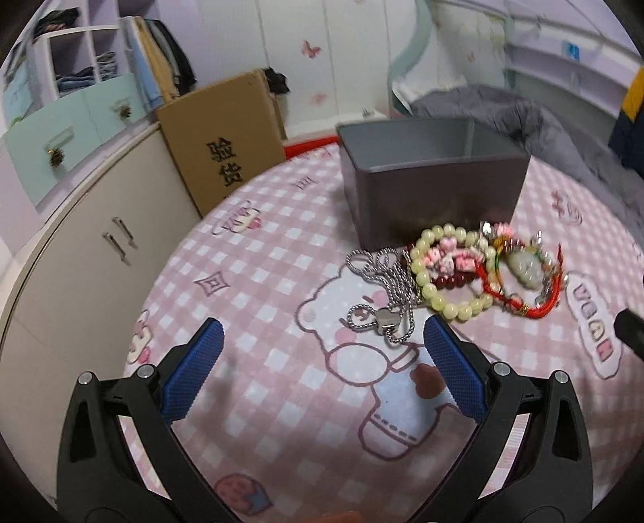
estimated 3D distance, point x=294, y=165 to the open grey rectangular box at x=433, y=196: 19.8 centimetres
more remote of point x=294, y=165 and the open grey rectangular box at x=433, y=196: Point x=294, y=165
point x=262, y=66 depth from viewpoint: 120.6 centimetres
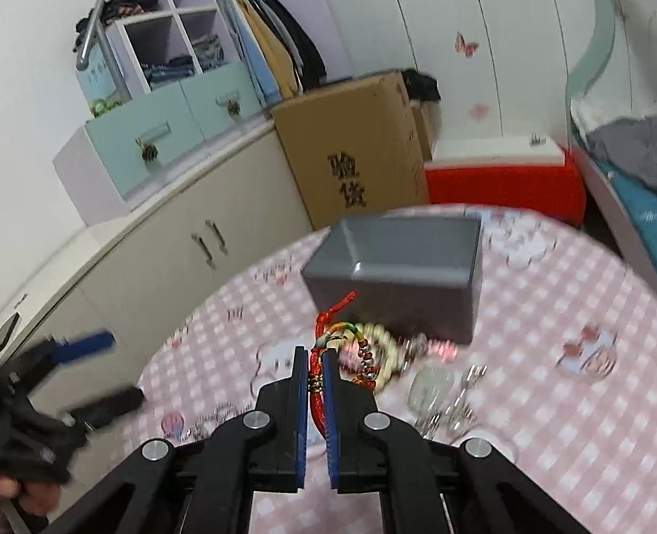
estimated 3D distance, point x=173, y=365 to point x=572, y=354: 39.5 centimetres
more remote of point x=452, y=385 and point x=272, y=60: Point x=272, y=60
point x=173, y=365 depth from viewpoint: 32.9 centimetres
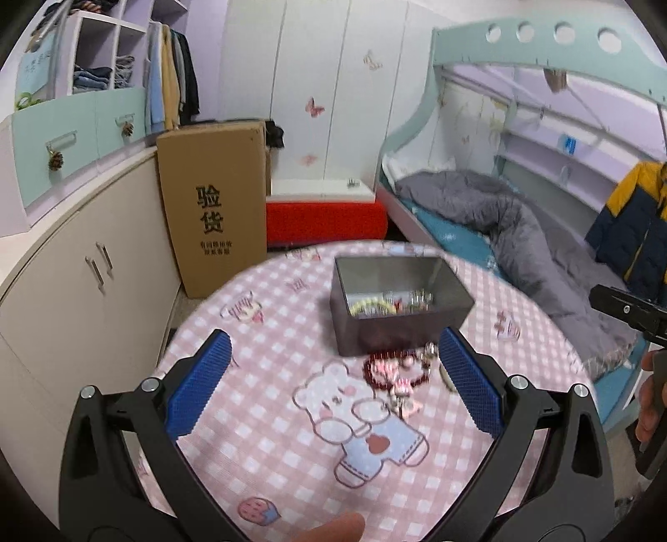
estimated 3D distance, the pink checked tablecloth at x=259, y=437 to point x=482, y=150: 236.5 centimetres
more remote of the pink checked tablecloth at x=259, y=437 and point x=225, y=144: Point x=225, y=144
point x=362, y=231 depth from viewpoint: 162.8 centimetres
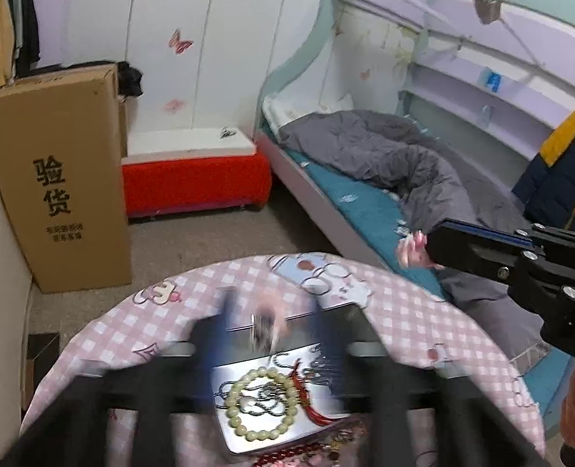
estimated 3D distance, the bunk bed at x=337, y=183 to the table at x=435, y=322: 93.0 centimetres
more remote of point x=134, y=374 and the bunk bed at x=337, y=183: The bunk bed at x=337, y=183
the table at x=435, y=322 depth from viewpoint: 33.7 centimetres
